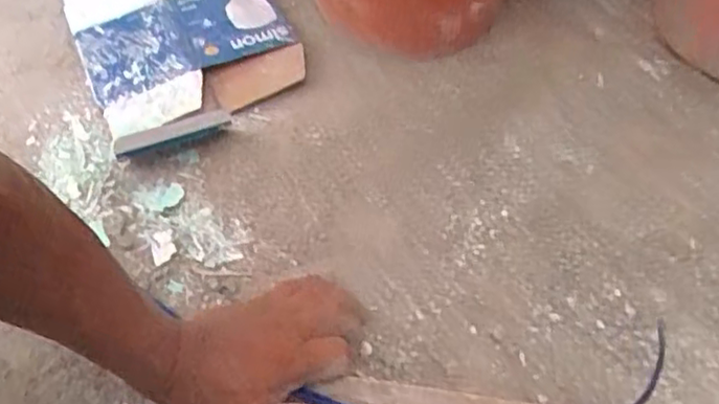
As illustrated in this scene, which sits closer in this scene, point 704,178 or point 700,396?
point 700,396

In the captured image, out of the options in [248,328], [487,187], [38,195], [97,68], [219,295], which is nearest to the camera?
[38,195]

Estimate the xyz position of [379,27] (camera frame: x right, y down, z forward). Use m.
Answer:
(0.019, -0.166, 0.668)

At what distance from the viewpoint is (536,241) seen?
0.57m

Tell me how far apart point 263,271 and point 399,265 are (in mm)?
108

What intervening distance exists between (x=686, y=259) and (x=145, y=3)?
56.1 cm

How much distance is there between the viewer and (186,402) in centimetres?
45.0

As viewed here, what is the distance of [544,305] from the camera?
53.5 centimetres

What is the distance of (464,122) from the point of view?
65.0 cm

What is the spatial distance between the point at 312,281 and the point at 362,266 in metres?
0.04

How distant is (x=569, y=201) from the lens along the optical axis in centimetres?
59.0

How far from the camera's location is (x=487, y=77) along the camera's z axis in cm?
68.7

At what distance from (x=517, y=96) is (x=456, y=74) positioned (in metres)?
0.06

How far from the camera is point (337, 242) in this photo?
0.58 metres

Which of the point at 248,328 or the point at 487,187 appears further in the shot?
the point at 487,187

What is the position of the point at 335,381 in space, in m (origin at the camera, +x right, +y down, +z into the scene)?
(-0.016, 0.121, 0.474)

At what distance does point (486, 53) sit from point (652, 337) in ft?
1.06

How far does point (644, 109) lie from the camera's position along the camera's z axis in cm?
64.9

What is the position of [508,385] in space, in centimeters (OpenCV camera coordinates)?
(10.5, 12.9, 49.7)

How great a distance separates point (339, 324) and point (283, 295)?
0.183ft

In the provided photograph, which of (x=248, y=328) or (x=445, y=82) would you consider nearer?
(x=248, y=328)

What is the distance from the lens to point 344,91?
0.67m

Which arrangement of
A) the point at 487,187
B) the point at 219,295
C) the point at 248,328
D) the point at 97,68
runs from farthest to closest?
the point at 97,68
the point at 487,187
the point at 219,295
the point at 248,328
